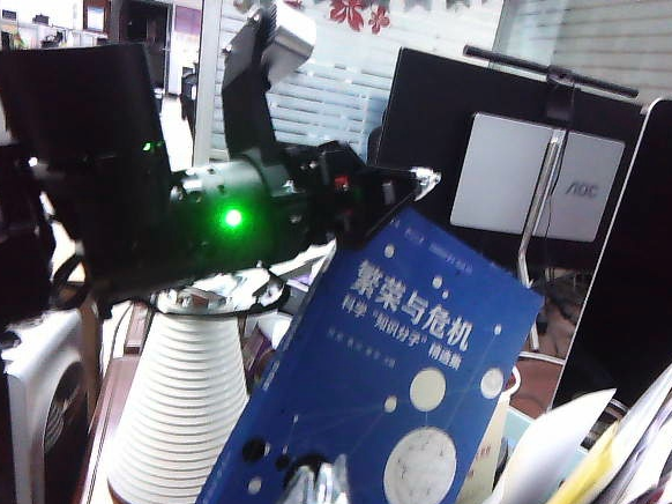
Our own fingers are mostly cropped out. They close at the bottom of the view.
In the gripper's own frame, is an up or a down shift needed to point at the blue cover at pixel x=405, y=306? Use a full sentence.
To aim directly at the blue cover at pixel x=405, y=306, the end effector must shift, in its own frame, down.

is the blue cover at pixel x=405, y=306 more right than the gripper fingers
Yes

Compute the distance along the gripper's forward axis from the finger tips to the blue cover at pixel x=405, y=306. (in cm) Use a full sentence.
The forward distance from the fingertips along the tool axis to the blue cover at pixel x=405, y=306 is 20.9 cm.

